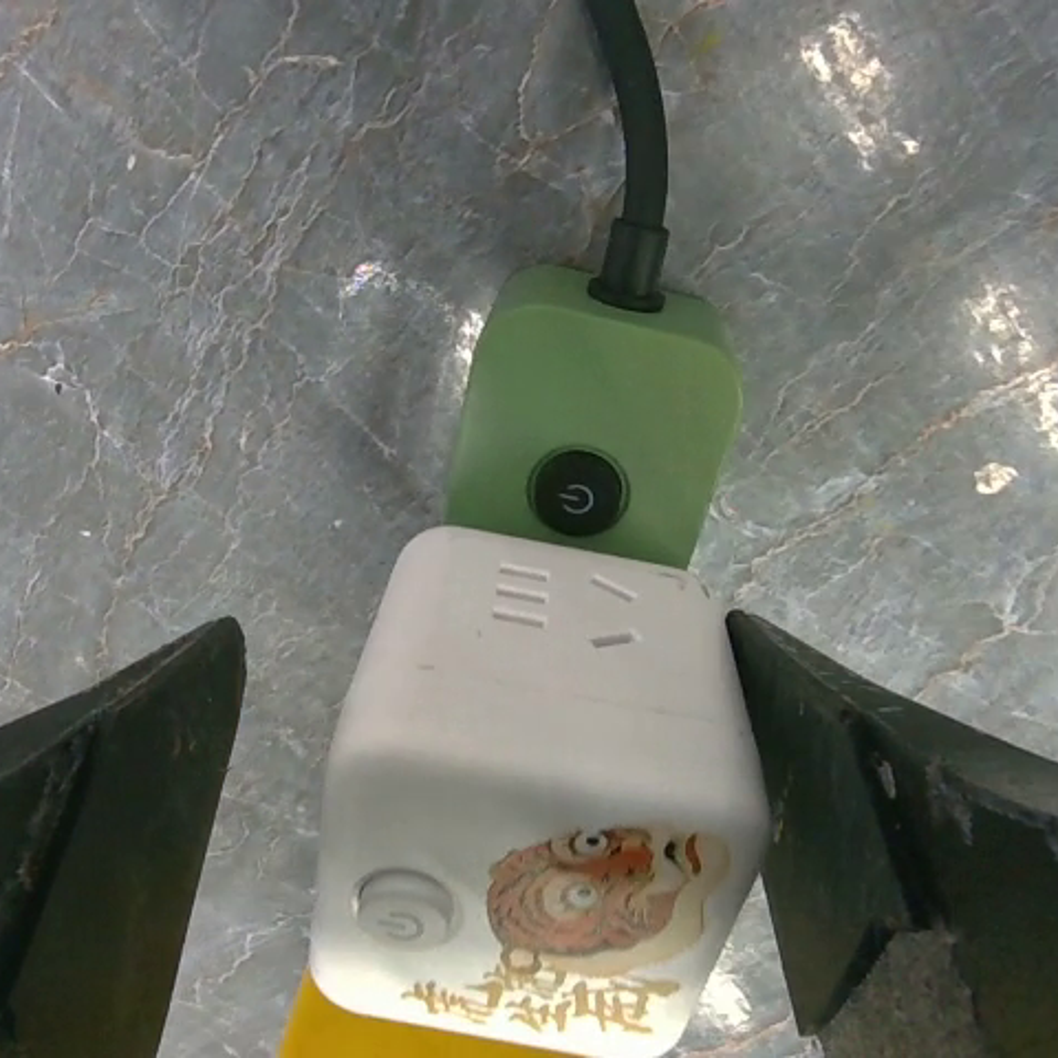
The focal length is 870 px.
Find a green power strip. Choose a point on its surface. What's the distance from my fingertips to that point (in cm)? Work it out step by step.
Where the fingertips would meet: at (481, 640), depth ≈ 14.9 cm
Green power strip: at (598, 424), depth ≈ 14.2 cm
Forward = object depth - fingertip depth = 14.2 - 14.9 = -0.7 cm
Right of the fingertips ≈ 1.9 cm
Down from the fingertips ≈ -3.6 cm
Total distance = √(forward² + right² + down²) = √((-0.7)² + 1.9² + (-3.6)²) = 4.1 cm
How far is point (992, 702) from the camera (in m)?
0.192
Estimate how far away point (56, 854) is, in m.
0.086
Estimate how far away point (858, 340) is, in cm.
16.0
